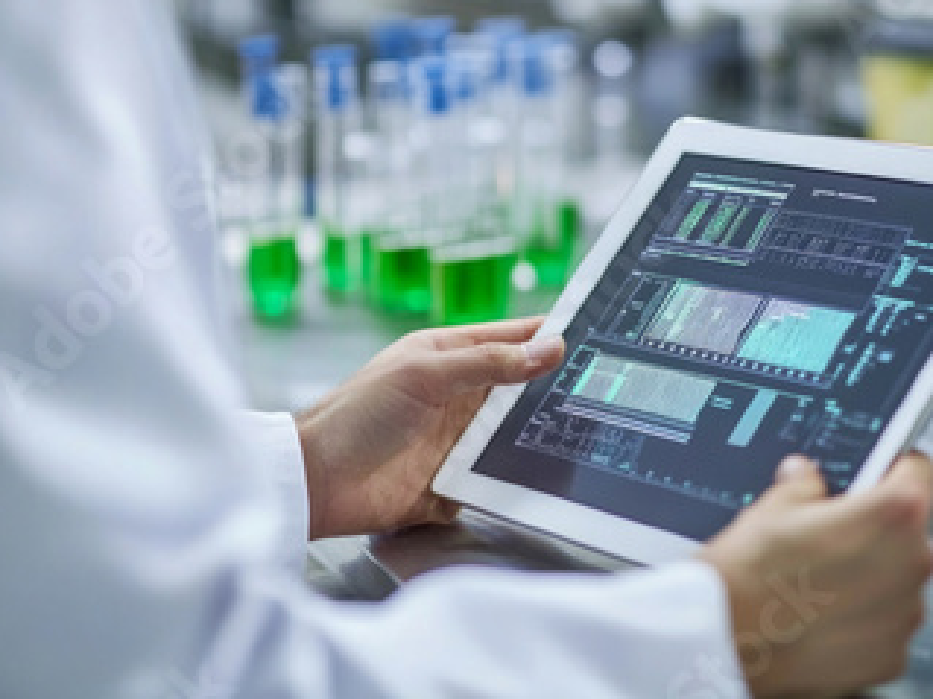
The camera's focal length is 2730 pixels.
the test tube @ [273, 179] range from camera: 1.6 m.
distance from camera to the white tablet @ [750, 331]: 1.0 m.
